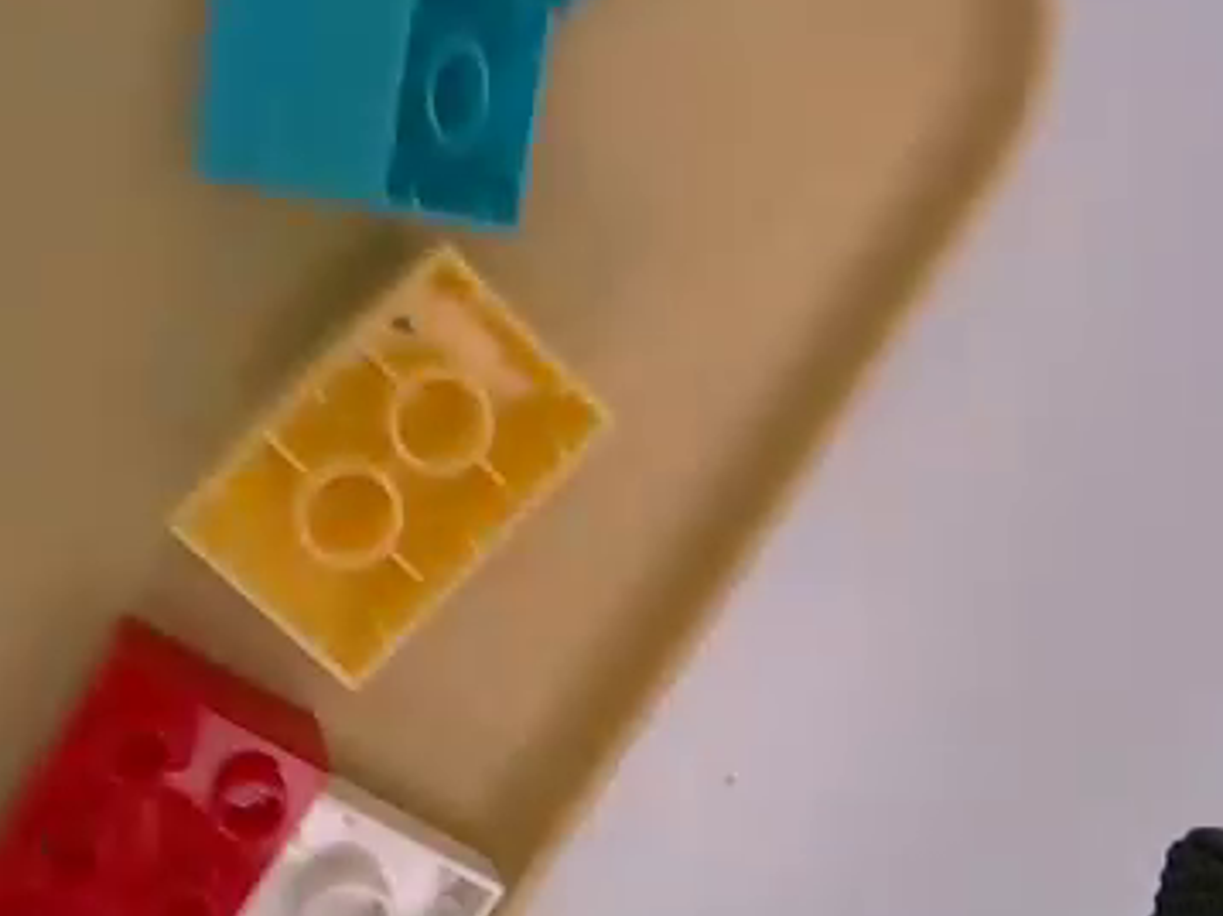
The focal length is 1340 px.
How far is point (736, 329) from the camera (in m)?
0.195
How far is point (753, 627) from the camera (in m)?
0.209
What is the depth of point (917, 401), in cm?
20.9
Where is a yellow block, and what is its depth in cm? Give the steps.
Position in the image: (435, 425)
Endpoints: (257, 603), (528, 332)
Span in the image = sqrt((528 - 257)^2 + (603 - 332)^2) = 383 px
Actual span ≈ 4.8 cm
Distance = focal length * actual span / span in the image = 1340 * 4.8 / 383 = 16.8 cm
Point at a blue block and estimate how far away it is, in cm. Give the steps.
Position in the image: (377, 56)
Endpoints: (211, 36), (538, 89)
Span in the image = sqrt((538 - 211)^2 + (89 - 36)^2) = 331 px
Actual span ≈ 4.1 cm
Distance = focal length * actual span / span in the image = 1340 * 4.1 / 331 = 16.6 cm
